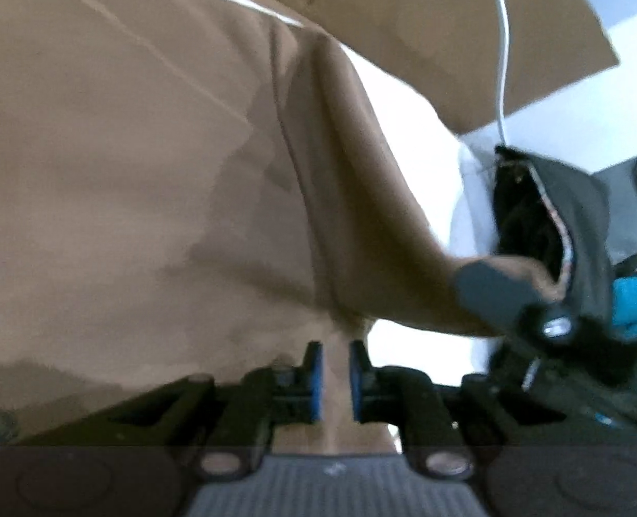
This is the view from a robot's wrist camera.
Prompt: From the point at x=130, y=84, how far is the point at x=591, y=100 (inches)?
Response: 17.8

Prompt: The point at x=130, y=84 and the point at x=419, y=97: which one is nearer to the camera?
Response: point at x=130, y=84

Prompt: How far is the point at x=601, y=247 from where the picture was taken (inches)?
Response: 12.2

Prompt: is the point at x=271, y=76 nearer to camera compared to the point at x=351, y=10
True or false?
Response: true

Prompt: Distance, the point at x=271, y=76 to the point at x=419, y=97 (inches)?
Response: 6.6

